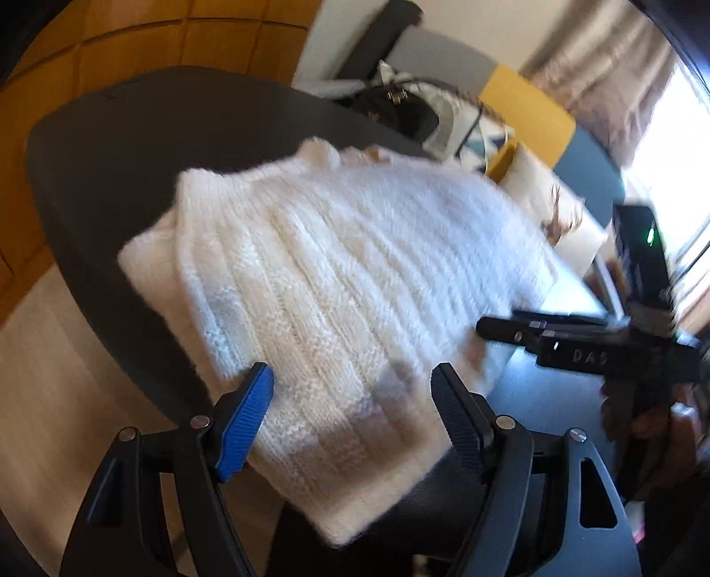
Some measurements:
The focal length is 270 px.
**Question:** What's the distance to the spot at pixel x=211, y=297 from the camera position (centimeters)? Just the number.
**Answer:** 11.4

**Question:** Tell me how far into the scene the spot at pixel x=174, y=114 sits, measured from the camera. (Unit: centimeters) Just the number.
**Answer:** 27.0

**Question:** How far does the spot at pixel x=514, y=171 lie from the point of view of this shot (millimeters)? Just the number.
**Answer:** 705

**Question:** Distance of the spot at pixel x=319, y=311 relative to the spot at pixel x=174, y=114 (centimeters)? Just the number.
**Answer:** 38.8

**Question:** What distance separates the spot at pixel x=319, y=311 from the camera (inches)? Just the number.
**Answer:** 5.1

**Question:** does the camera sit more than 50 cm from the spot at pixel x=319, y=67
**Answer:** yep

